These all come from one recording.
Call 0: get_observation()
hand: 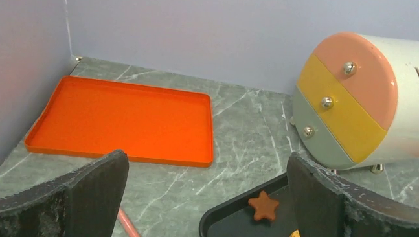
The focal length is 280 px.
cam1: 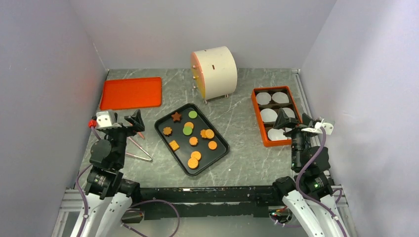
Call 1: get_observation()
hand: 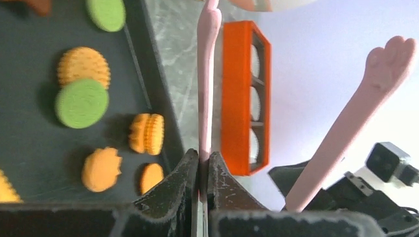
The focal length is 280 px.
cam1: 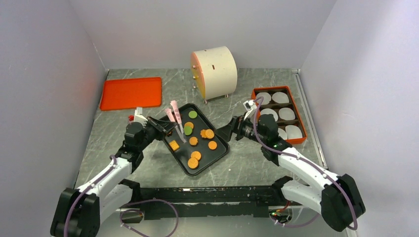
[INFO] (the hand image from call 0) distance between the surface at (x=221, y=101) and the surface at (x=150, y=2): 26.9 cm.
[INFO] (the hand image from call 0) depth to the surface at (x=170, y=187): 47.0 cm.
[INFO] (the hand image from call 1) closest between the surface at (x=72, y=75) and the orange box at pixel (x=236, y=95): The surface at (x=72, y=75).
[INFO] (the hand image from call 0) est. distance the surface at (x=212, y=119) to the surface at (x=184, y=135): 7.3 cm.
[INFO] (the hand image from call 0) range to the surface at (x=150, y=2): 60.9 cm.
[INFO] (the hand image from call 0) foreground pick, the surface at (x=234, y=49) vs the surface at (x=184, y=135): The surface at (x=184, y=135).
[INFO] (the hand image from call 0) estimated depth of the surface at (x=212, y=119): 59.4 cm.
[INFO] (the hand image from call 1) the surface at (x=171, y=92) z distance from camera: 39.7 cm.
